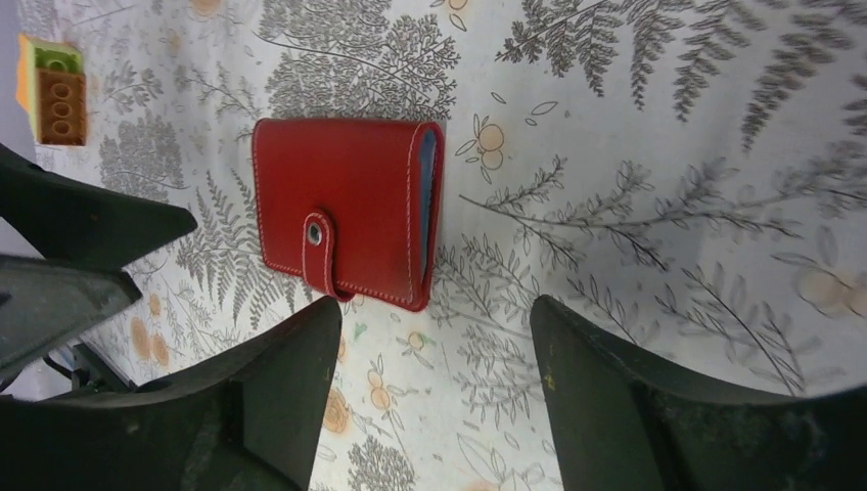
(1) By how much, and which way, is the card holder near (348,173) off to the side of the gripper?
Solution: 3.6 centimeters left
(2) In the approach direction, what's the distance between the fingertips and the card holder?
Solution: 5.9 centimeters
